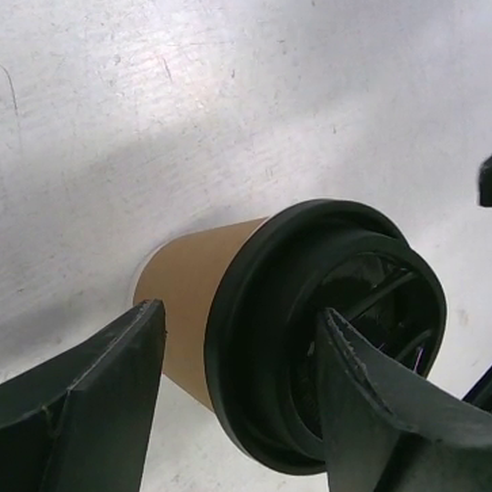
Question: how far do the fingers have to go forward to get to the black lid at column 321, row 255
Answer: 1.6 cm

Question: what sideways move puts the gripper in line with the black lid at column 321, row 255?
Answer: right: 2.4 cm

